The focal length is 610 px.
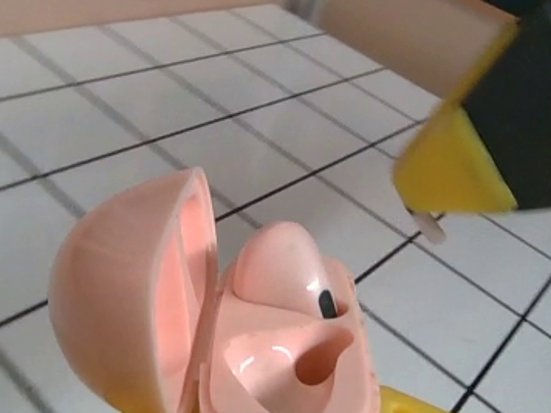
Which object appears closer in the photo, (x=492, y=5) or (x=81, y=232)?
(x=81, y=232)

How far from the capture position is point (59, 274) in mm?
70

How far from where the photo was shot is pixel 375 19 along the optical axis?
837 mm

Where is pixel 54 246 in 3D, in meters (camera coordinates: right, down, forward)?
(-0.136, 0.025, 0.374)

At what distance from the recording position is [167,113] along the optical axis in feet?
1.76

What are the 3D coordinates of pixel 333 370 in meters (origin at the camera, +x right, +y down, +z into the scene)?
(0.008, 0.021, 0.080)

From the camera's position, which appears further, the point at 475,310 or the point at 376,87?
the point at 376,87

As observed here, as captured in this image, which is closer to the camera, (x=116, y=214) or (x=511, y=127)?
(x=116, y=214)

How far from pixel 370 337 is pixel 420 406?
315 mm

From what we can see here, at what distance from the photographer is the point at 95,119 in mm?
498

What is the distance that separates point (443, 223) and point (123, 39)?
1.220 feet

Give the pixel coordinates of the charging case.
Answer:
(279, 407)

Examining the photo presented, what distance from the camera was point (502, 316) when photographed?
1.451ft

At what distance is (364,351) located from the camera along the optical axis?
0.08 metres

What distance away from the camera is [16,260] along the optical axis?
35.6 cm

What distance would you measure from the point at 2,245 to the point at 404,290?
0.27m

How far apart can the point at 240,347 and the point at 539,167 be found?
0.403ft

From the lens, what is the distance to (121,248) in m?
0.07
